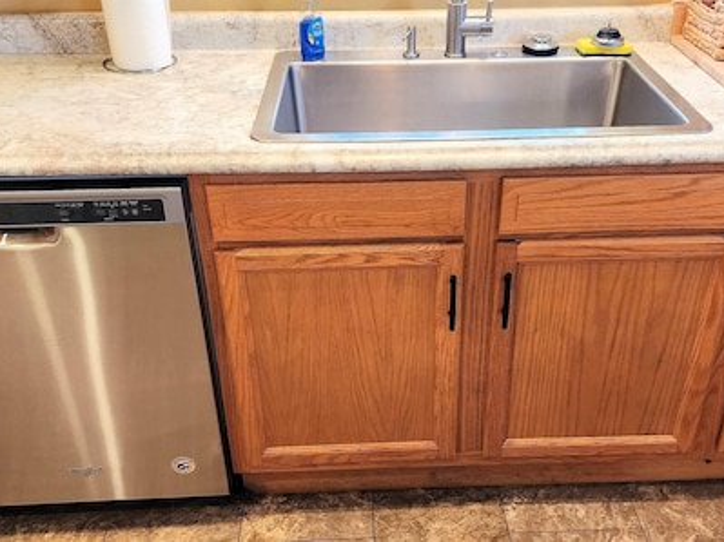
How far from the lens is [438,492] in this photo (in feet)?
5.75

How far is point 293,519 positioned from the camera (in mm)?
1700

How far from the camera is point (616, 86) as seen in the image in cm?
166

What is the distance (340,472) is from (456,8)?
41.7 inches

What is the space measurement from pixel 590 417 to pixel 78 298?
3.41 ft

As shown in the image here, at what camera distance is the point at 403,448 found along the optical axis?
63.1 inches

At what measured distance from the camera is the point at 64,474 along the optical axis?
1595 mm

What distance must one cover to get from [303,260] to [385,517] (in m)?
0.70

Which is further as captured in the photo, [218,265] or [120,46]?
[120,46]

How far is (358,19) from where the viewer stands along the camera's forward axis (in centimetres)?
171

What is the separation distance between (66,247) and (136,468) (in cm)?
54

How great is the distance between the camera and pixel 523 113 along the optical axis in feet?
5.66

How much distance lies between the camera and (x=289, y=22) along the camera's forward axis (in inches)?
67.7

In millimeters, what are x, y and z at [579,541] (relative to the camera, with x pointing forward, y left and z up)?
(1631, -477, -592)

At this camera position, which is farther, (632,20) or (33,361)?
(632,20)

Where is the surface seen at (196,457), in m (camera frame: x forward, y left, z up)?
(1.59, 0.34, -0.39)

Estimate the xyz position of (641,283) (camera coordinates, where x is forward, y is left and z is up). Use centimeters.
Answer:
(138, -52, -2)

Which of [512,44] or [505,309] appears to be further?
[512,44]

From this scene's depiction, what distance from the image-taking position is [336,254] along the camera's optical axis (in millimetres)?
1333

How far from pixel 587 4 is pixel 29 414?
151 cm

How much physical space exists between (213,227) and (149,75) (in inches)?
19.3
